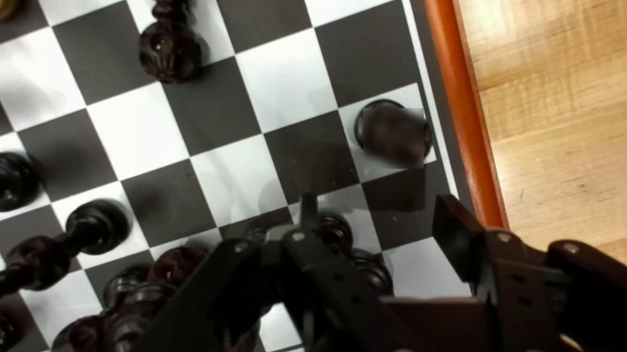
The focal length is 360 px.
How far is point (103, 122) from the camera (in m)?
0.18
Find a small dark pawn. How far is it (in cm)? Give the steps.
Position in the image: (18, 177)
Endpoints: (19, 155), (19, 207)
Size in the image = 207 - 155 = 52 px
Actual size ≈ 2.6 cm
Depth = focal length × actual size / size in the image = 360 × 2.6 / 52 = 18.0 cm
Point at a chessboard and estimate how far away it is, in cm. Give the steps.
Position in the image: (205, 150)
Endpoints: (40, 175), (465, 175)
Size in the image = 465 - 40 = 425 px
Actual size ≈ 21.8 cm
Depth = focal length × actual size / size in the image = 360 × 21.8 / 425 = 18.5 cm
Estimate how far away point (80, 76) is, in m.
0.18
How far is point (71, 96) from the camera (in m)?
0.18
